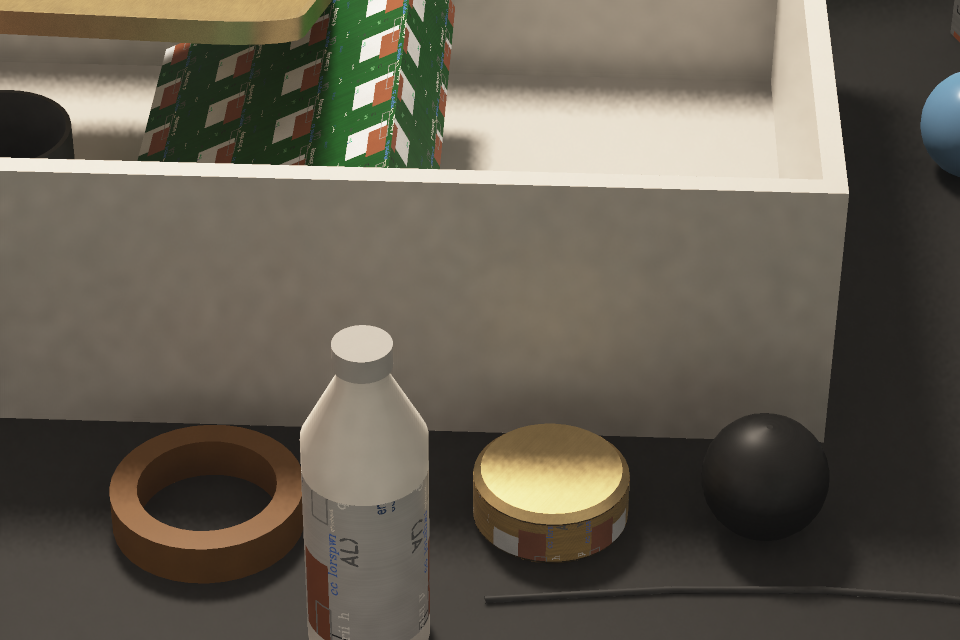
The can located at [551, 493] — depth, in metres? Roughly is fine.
1.5

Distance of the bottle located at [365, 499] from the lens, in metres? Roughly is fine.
1.3

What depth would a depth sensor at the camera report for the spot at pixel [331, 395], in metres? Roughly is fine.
1.3

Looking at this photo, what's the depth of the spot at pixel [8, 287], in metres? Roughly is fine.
1.5

